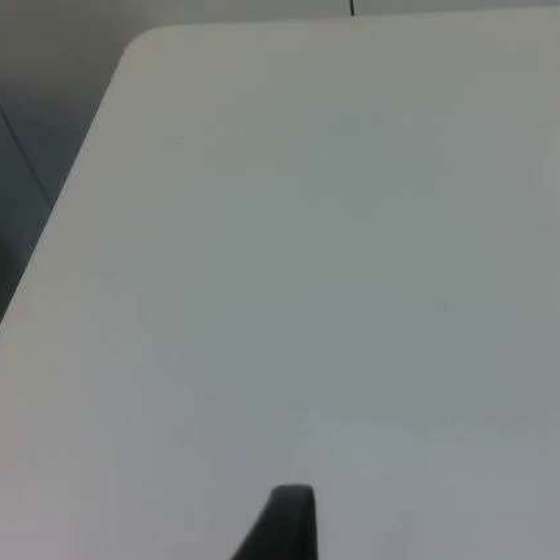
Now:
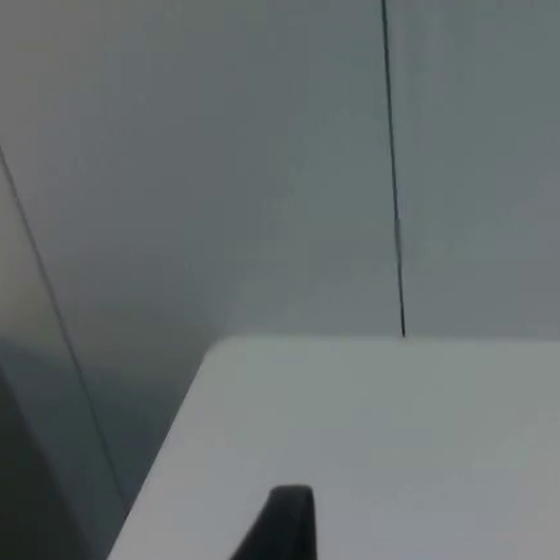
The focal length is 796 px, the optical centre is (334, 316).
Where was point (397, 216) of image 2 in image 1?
out of view
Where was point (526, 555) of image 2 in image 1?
[489, 222]
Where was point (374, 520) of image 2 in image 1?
[324, 201]
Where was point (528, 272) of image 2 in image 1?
out of view
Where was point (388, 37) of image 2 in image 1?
out of view
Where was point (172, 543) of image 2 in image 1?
[103, 238]
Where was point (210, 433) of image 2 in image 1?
[137, 129]
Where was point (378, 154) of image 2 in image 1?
out of view
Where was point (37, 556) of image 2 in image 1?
out of view
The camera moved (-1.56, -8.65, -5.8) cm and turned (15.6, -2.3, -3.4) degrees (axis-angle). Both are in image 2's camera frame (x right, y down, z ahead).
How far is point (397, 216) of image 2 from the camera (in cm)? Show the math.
In image 1: out of view, so can't triangulate
Estimated depth ≈ 76.5 cm
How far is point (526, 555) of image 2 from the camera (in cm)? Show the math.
In image 1: (489, 222)
Lens distortion: small
Corrected for the turn = (489, 222) rotated by (-15.6, 2.3, 3.4) degrees = (523, 451)
Parallax in y = 451 - 555 = -104 px
Pixels from centre = 451 - 316 = 135 px
Depth = (focal length · move down - pixels from centre · move ahead) / parallax = (796 · (-8.65) - 135 · (-5.8)) / (-104) = (-6885.4 - (-783)) / (-104) = -6102.4 / (-104) = 58.7 cm
